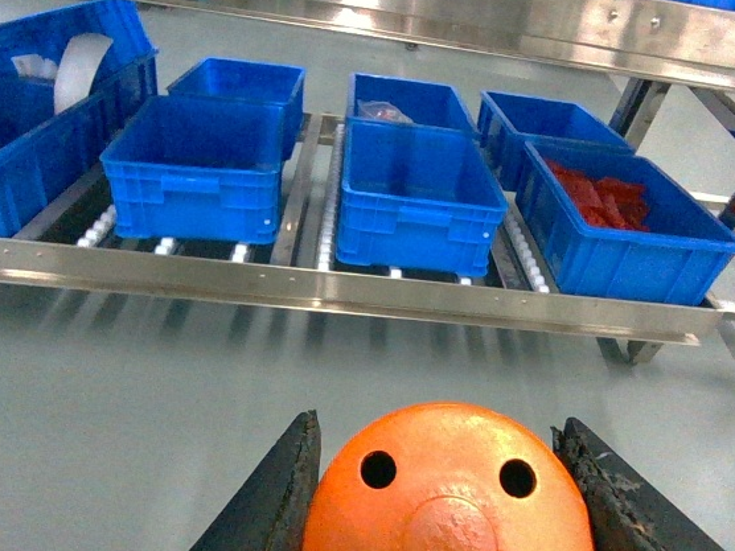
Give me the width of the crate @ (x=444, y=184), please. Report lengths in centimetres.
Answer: Around 32.2 centimetres, I'd say.
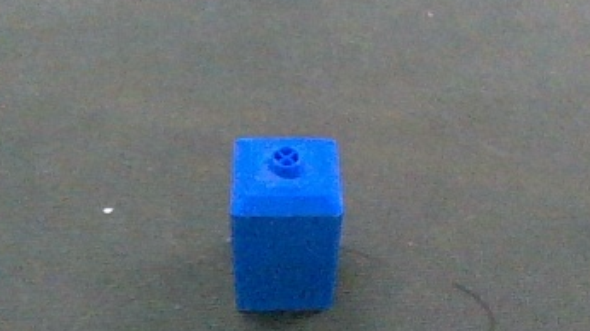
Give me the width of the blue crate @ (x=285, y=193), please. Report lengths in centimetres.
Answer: Around 4.3 centimetres, I'd say.
